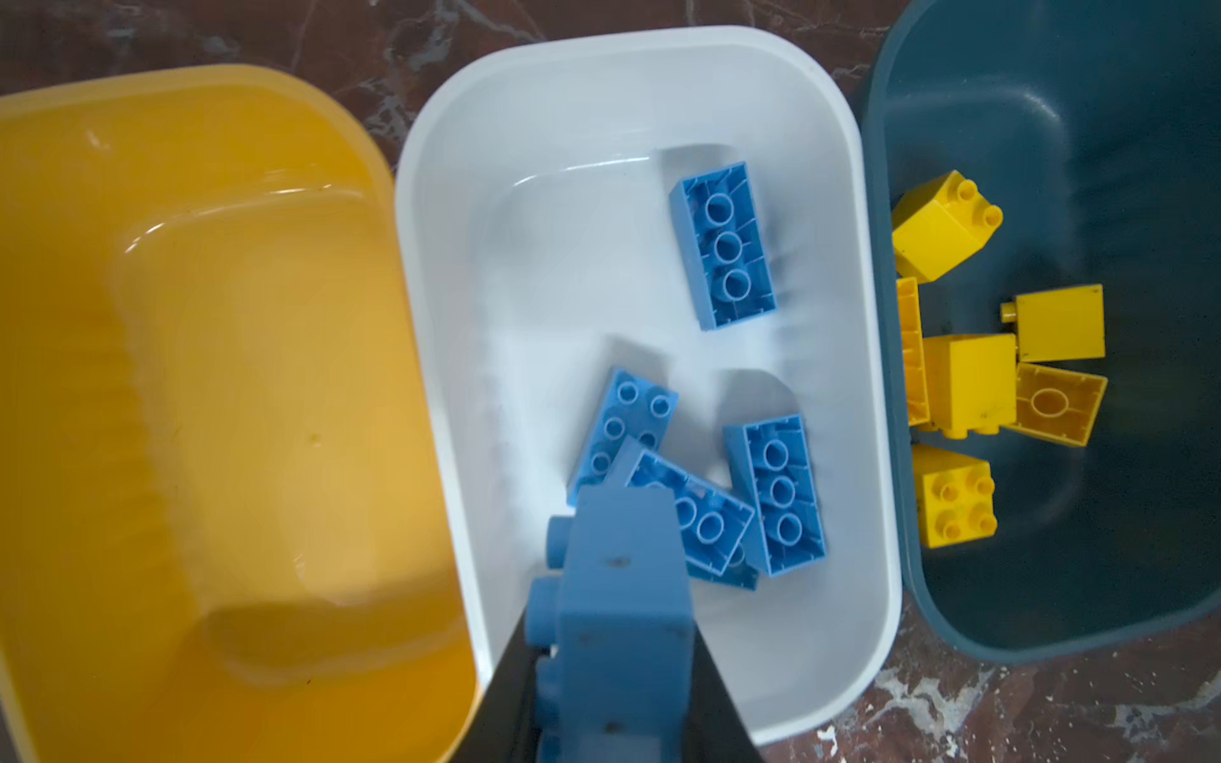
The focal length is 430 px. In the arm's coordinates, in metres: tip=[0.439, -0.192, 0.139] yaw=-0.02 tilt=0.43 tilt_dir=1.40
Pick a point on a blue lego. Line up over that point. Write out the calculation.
Blue lego: pixel (617, 594)
Going straight down, the gripper lands at: (604, 627)
Error right in the picture ≈ 0.000 m
Error up in the picture ≈ 0.022 m
Picture right, in the arm's axes = (cos(yaw), sin(yaw)) = (cos(-0.02), sin(-0.02)) = (1.000, -0.020)
Picture up, in the arm's axes = (-sin(yaw), cos(yaw)) = (0.020, 1.000)
Move = error right · picture right + error up · picture up = 0.000 · (1.000, -0.020) + 0.022 · (0.020, 1.000) = (0.000, 0.022) m
Target = tip + move = (0.439, -0.192) + (0.000, 0.022) = (0.439, -0.170) m
Distance to move = √(0.000² + 0.022²) = 0.022 m
Lined up before moving (within 0.02 m)? 0.022 ≥ 0.02, so no
